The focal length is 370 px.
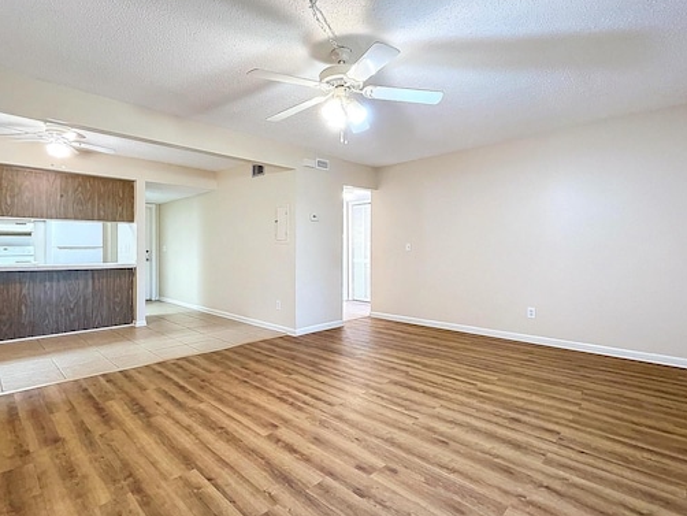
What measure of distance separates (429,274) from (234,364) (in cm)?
314

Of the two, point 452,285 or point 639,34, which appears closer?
point 639,34

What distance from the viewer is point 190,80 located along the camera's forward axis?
274 centimetres

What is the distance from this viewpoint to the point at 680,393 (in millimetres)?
3123

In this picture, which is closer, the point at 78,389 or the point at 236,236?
the point at 78,389

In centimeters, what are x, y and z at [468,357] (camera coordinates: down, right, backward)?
(106, 132, -404)

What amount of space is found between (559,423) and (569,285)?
226 centimetres

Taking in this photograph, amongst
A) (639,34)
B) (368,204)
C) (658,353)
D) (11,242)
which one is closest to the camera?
(639,34)

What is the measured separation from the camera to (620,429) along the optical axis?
2.52 m

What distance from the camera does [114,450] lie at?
209 centimetres

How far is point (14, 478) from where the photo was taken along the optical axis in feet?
5.92

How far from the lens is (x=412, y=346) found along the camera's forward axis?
4.45 m

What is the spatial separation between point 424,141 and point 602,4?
2.60 metres

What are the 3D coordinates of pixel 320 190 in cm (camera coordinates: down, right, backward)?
(-96, -34, -515)

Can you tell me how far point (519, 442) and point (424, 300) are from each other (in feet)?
11.0

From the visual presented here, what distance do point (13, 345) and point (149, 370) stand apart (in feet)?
7.42

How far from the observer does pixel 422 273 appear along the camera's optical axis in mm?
5650

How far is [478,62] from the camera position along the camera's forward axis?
8.55 feet

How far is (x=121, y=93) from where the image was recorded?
2959 mm

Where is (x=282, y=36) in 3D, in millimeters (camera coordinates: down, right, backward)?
(-1365, -380, -2192)

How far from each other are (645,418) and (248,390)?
2.87m

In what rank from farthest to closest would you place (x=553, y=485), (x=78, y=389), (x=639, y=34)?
(x=78, y=389)
(x=639, y=34)
(x=553, y=485)

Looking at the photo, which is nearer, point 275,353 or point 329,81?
point 329,81
